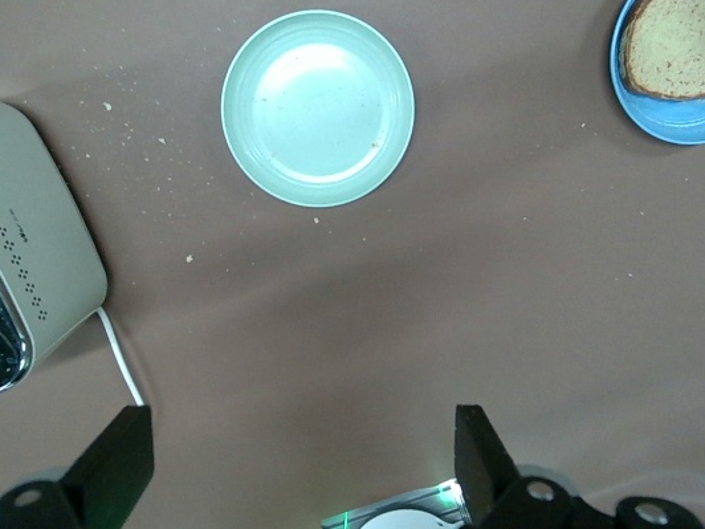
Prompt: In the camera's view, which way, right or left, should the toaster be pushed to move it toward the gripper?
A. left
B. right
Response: B. right

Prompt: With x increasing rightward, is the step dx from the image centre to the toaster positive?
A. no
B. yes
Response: A. no

